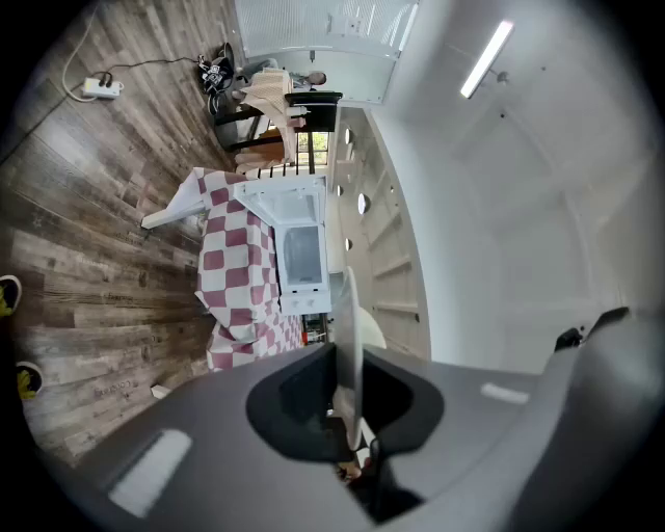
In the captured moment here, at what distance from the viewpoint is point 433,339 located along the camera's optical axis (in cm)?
159.6

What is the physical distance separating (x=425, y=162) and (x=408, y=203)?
99.8 cm

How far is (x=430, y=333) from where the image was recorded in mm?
1607

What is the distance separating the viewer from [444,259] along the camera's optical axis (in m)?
1.777

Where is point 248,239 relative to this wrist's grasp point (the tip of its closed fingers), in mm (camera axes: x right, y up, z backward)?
(-315, 148, -404)

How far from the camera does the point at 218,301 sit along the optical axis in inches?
18.35

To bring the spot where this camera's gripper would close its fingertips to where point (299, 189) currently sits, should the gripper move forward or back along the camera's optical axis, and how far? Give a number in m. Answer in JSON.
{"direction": "forward", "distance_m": 0.262}

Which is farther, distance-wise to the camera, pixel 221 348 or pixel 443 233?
pixel 443 233

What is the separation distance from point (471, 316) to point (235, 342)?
2517 mm

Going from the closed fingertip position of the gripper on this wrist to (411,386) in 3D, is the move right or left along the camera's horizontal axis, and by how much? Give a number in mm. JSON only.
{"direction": "right", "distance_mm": 24}

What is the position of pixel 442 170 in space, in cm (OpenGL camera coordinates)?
(176.7, 157.3, -205.9)

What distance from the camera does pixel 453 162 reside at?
83.34 inches

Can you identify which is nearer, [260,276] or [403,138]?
[260,276]

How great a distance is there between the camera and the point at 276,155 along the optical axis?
1.682 metres

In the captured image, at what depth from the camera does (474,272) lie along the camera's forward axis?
1.769 metres

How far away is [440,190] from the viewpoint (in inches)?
77.76

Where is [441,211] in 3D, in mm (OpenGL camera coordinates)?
(1497, 771, -1905)

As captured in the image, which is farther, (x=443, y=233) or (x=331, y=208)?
(x=331, y=208)

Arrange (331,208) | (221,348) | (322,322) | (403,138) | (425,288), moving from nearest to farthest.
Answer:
(221,348), (322,322), (425,288), (403,138), (331,208)

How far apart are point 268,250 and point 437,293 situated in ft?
6.233

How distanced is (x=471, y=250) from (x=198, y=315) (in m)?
3.272

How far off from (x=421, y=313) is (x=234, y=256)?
6.620 feet

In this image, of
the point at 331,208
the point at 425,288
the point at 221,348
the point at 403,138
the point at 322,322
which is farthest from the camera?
the point at 331,208

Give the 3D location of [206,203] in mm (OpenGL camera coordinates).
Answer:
(-554, 271, -536)

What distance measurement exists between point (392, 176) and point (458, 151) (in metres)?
1.598

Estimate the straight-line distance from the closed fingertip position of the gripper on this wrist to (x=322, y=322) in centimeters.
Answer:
142.7

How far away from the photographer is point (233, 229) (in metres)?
0.514
